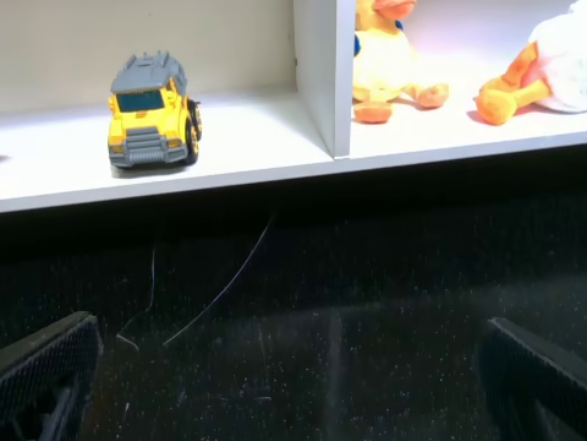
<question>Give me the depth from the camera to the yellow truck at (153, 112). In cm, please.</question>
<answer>27 cm</answer>
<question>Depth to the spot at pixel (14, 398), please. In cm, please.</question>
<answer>7 cm</answer>
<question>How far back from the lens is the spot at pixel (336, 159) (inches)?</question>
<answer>12 in</answer>
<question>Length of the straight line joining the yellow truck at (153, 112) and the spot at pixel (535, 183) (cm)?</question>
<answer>39 cm</answer>
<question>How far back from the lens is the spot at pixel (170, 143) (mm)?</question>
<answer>275 mm</answer>
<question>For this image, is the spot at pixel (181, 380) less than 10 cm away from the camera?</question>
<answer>No</answer>
